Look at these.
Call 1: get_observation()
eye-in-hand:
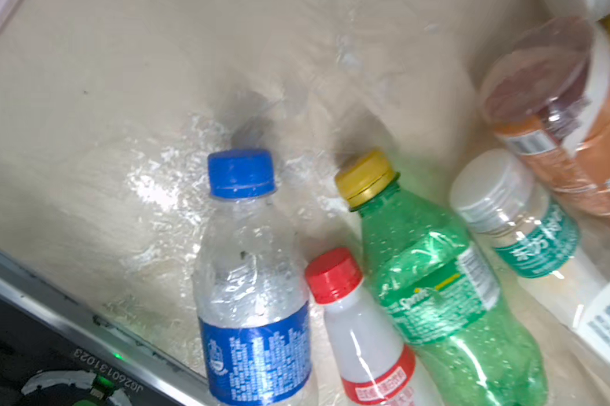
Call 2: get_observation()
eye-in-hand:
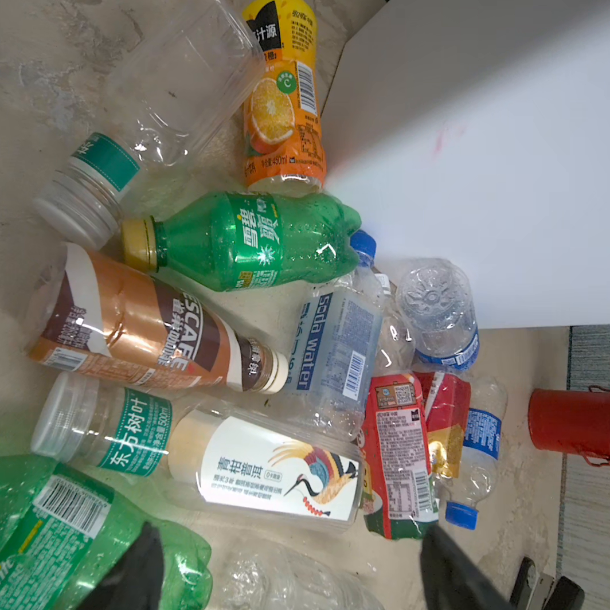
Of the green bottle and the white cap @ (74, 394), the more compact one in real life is the white cap.
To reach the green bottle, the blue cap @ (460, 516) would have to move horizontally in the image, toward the left.
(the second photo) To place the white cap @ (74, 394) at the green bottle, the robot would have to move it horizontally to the right in the image.
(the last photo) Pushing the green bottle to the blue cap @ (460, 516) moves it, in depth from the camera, farther
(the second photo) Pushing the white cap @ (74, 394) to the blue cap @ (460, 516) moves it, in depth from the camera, farther
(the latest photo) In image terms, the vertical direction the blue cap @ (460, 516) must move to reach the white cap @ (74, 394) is up.
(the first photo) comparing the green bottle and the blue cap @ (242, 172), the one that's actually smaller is the blue cap.
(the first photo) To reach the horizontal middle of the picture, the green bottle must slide left.
